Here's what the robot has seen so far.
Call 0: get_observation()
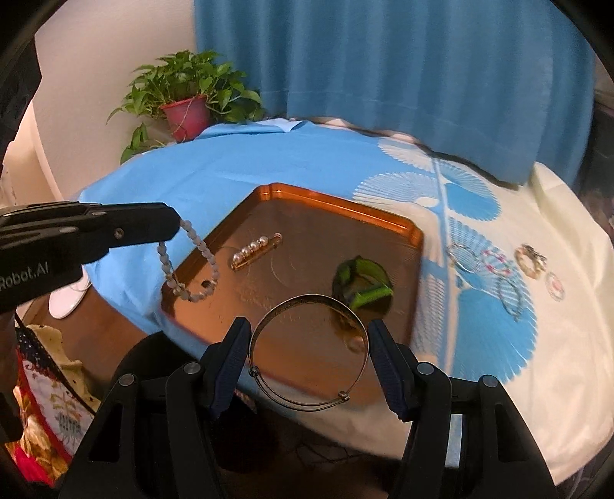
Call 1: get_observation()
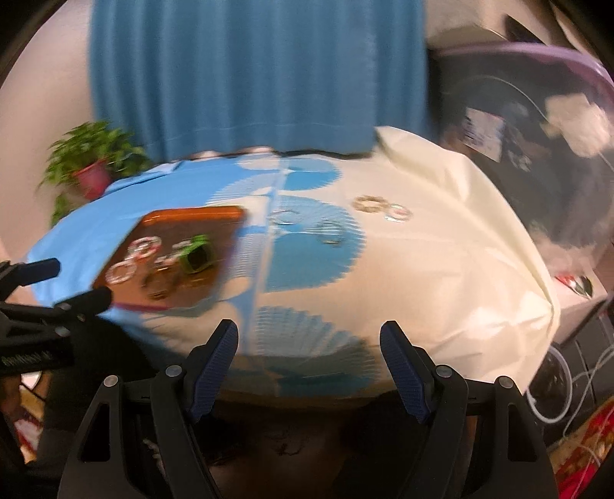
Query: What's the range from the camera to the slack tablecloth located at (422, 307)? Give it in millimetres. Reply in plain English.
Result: From the lens, the slack tablecloth located at (422, 307) is about 266 millimeters away.
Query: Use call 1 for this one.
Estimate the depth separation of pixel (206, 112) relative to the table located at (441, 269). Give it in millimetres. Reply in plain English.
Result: The depth gap between the table located at (441, 269) and the farther pixel (206, 112) is 330 millimeters.
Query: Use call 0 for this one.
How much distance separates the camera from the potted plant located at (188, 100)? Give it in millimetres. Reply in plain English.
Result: Along the camera's viewing axis, the potted plant located at (188, 100) is 460 millimeters out.
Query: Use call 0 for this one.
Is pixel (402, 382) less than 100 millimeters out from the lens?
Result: yes
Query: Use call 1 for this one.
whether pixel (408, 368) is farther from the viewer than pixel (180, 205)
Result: no
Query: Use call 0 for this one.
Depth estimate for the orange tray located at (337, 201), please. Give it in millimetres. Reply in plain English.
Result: The orange tray located at (337, 201) sits 334 millimeters from the camera.
